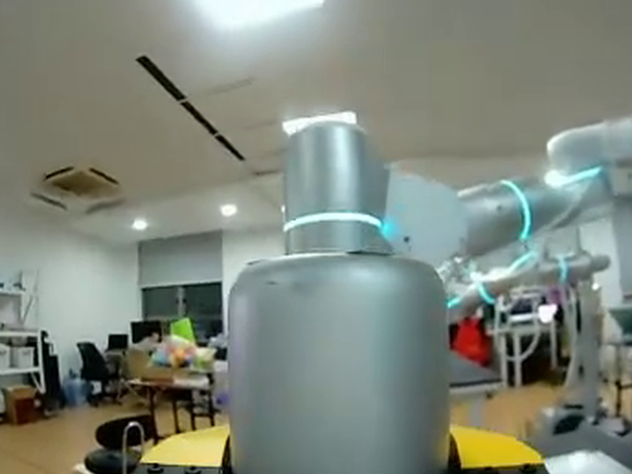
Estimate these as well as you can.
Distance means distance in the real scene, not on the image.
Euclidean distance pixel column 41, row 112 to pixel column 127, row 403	3.79 m.
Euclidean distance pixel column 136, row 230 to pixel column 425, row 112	4.26 m.
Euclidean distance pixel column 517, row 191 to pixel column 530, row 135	3.41 m.
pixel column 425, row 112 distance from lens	3.03 m.
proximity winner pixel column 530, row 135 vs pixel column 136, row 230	Pixel column 530, row 135.
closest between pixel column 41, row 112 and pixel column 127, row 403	Pixel column 41, row 112.
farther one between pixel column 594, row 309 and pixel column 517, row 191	Pixel column 594, row 309.
